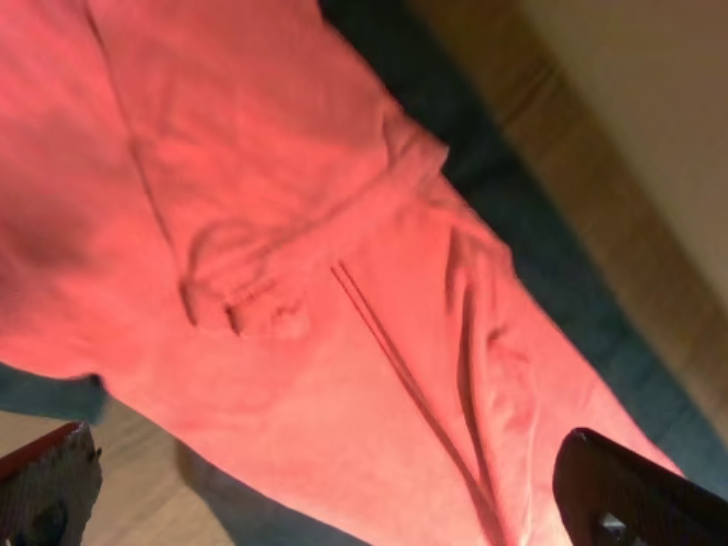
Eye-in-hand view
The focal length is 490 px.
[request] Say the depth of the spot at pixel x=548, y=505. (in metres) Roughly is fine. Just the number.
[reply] 0.28
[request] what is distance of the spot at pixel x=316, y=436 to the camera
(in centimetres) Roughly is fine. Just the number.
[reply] 24
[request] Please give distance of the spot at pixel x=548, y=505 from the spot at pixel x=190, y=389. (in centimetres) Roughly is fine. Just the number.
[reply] 21
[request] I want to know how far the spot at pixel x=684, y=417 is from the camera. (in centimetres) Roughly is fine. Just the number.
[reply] 33
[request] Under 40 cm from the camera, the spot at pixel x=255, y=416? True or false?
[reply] true
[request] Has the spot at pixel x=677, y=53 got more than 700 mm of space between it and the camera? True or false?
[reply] false
